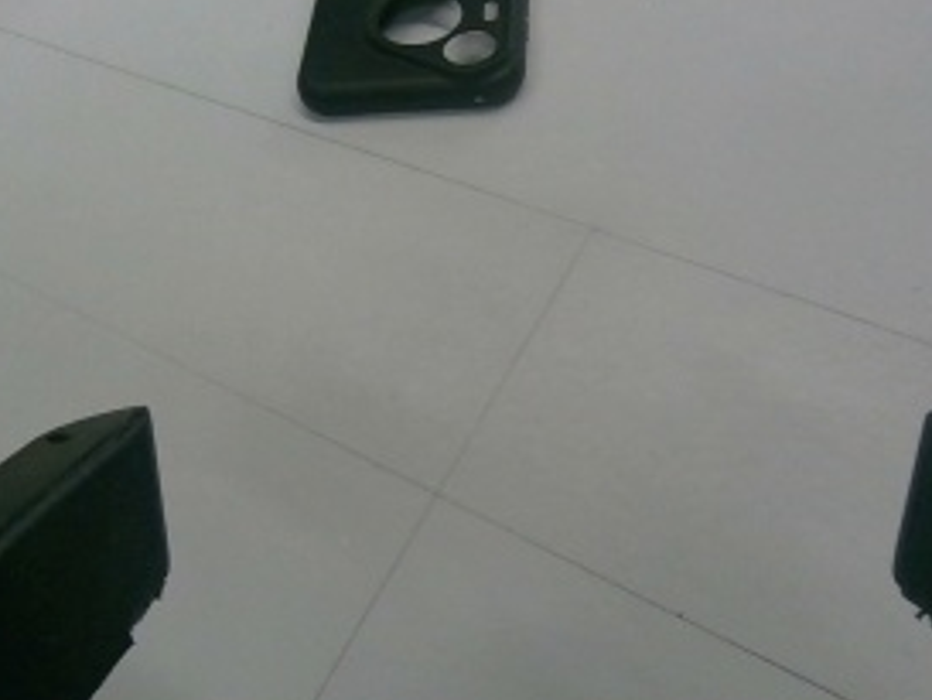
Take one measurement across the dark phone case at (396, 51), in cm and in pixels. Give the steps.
Actual size: about 7.7 cm
Edges: (305, 51), (524, 51)
Size in the image = 524 - 305 = 219 px
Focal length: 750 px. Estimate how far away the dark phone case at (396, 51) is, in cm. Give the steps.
Depth = focal length * actual size / size in the image = 750 * 7.7 / 219 = 26.4 cm
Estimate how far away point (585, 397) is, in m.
0.20
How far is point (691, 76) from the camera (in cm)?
24.3
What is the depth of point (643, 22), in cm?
25.7
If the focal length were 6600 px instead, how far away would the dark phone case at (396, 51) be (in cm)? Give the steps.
Depth = focal length * actual size / size in the image = 6600 * 7.7 / 219 = 232.1 cm
